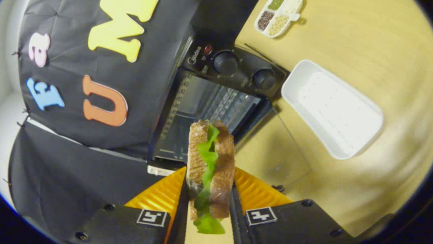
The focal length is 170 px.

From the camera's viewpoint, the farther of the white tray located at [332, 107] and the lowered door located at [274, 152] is the lowered door.
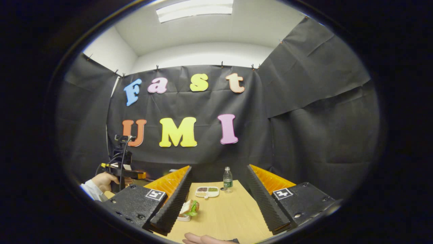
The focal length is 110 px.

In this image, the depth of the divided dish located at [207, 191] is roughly 61.7 centimetres.
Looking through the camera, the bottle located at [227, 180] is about 62.7 centimetres away.
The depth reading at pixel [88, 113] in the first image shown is 75.2 centimetres.
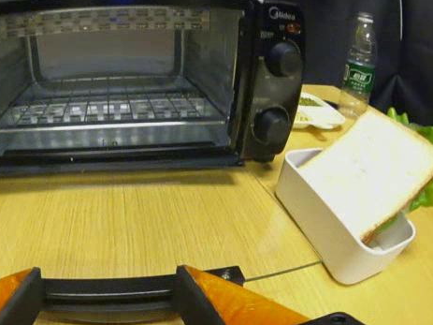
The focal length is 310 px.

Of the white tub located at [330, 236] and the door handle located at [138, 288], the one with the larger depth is the white tub.
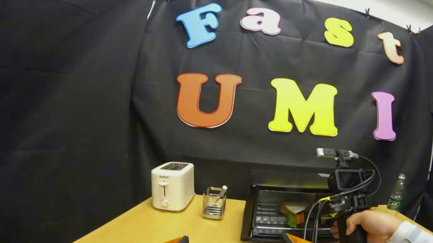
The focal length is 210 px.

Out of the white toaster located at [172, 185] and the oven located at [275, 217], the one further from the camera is the white toaster.
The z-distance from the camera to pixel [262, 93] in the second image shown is 106.1 centimetres.
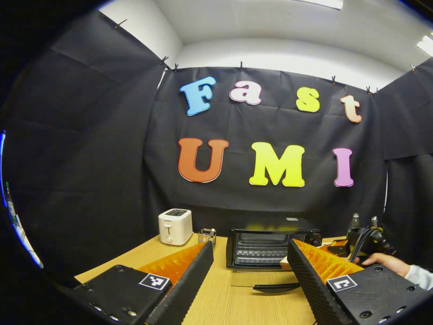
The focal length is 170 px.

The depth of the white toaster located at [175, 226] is 65.0 centimetres.
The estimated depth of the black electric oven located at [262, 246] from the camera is 58.9 centimetres.
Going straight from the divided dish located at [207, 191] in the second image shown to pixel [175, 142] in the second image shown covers 56.0 centimetres.
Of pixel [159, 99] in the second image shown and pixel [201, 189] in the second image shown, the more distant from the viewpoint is pixel [159, 99] in the second image shown.
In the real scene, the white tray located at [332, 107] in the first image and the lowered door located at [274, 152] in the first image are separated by 13.9 centimetres, point to point.
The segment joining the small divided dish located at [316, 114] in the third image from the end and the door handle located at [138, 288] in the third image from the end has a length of 39.1 centimetres.
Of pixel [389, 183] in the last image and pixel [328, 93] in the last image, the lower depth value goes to pixel [389, 183] in the last image.
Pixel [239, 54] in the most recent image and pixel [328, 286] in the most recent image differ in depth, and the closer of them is pixel [328, 286] in the most recent image.
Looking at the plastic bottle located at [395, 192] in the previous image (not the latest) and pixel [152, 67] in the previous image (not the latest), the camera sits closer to the plastic bottle located at [395, 192] in the previous image (not the latest).
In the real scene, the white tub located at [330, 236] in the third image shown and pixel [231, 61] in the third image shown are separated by 18.6 centimetres, point to point.
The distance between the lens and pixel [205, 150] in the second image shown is 93.9 centimetres.
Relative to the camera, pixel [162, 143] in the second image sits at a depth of 91.1 centimetres.
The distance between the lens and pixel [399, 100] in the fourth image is 73.0 centimetres.
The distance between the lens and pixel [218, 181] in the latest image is 93.6 centimetres.
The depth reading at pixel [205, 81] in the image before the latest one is 94.7 centimetres.
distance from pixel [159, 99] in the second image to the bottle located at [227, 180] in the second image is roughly 103.3 centimetres
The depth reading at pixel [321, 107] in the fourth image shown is 84.4 centimetres.
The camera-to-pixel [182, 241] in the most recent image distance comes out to 65.8 centimetres.
